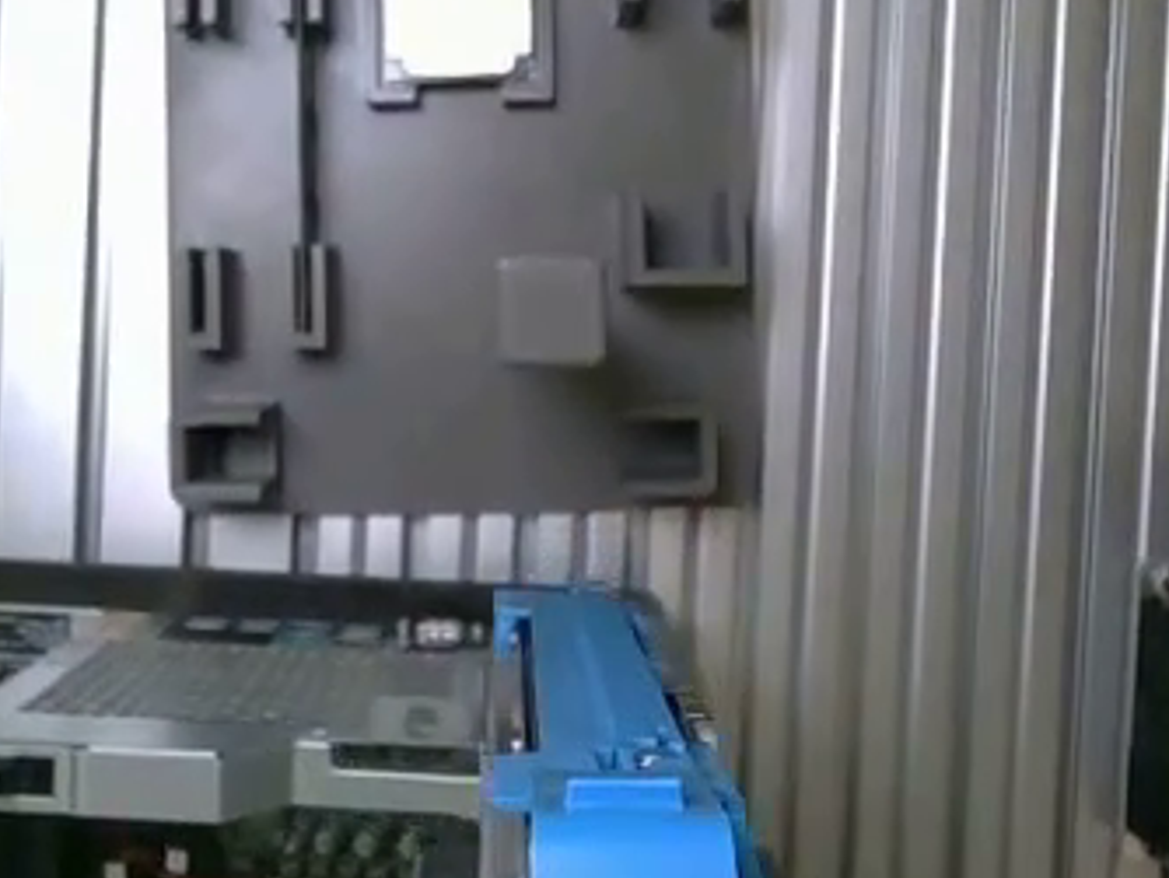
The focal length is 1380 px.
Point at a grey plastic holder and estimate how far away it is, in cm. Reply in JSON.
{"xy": [467, 120], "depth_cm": 48.5}
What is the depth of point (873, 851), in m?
0.50
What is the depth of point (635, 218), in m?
0.47
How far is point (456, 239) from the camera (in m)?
0.49
